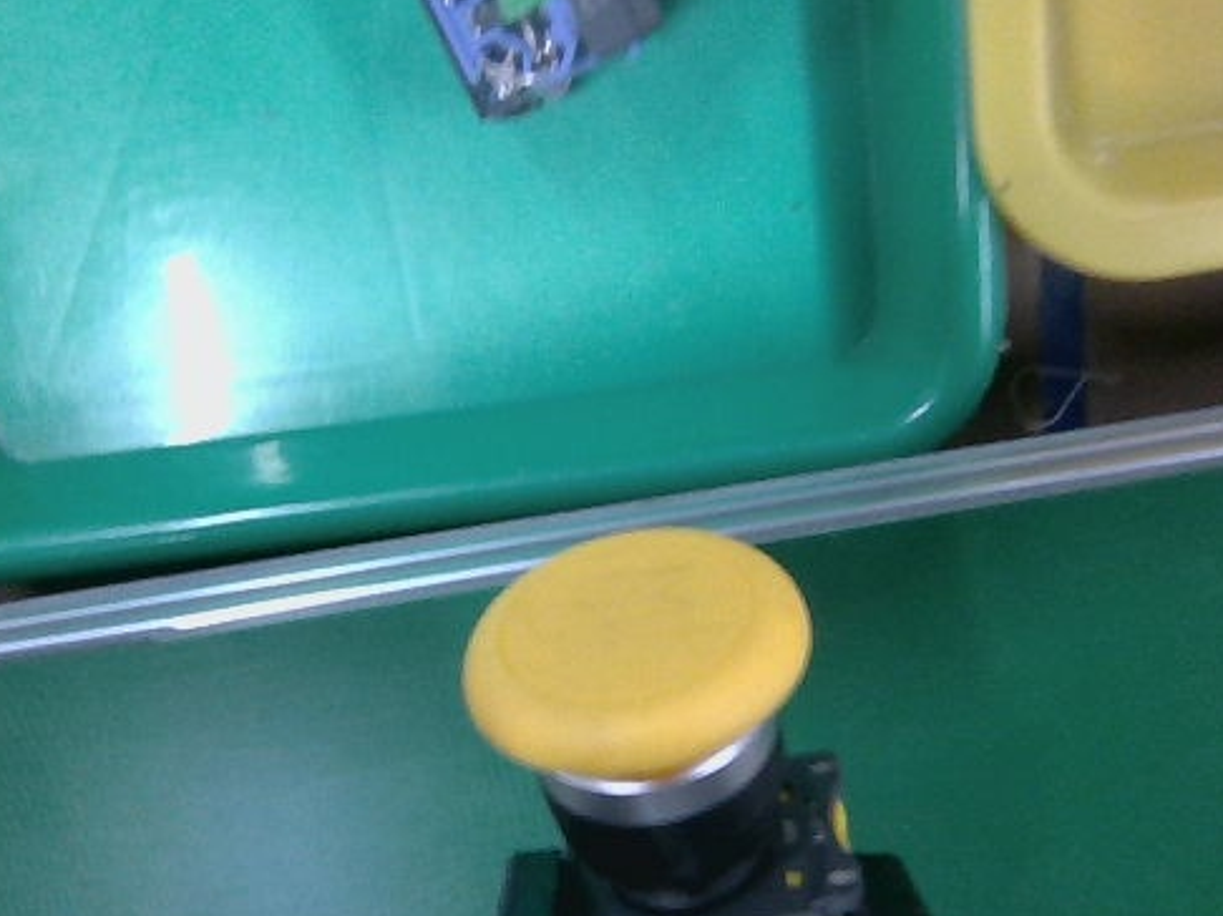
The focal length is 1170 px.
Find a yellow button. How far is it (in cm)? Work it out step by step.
Location: (647, 647)
Endpoints: (466, 654), (809, 654)
Size in pixels = 809 - 466 = 343 px
Real size ≈ 3.9 cm
Distance from the camera = focal length × real size / size in pixels = 1170 × 3.9 / 343 = 13.3 cm
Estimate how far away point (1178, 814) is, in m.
0.230
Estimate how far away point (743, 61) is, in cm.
24.6
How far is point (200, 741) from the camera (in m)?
0.226
